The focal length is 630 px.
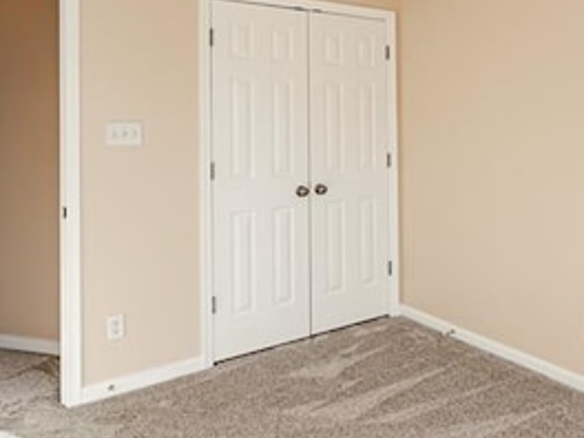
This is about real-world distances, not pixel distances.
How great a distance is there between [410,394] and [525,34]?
6.21ft

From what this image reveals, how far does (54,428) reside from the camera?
3.08 metres

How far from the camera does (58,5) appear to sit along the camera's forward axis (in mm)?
3420

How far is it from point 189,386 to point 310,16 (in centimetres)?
211

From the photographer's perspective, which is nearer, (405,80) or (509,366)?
(509,366)

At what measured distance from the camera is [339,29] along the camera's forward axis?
379 centimetres

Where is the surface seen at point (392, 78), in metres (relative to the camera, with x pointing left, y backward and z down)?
(-0.67, -4.01, -0.92)

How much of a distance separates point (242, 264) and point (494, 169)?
150 centimetres

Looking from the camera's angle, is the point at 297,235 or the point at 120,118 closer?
the point at 120,118

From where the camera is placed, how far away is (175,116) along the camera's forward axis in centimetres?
339

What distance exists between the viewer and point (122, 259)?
3.35 meters

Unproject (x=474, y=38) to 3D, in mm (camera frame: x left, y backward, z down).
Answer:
(-1043, -3387, -1029)

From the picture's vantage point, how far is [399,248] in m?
4.21

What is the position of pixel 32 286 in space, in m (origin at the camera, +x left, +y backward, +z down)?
(1.41, -4.02, 0.34)

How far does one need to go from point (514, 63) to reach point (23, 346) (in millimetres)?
3185

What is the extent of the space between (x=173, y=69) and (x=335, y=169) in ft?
3.72

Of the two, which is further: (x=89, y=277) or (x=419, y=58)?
(x=419, y=58)

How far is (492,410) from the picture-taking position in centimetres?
287

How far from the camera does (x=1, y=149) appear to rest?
4.05 m

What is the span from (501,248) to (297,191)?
1232 mm

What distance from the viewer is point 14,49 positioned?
3908 millimetres
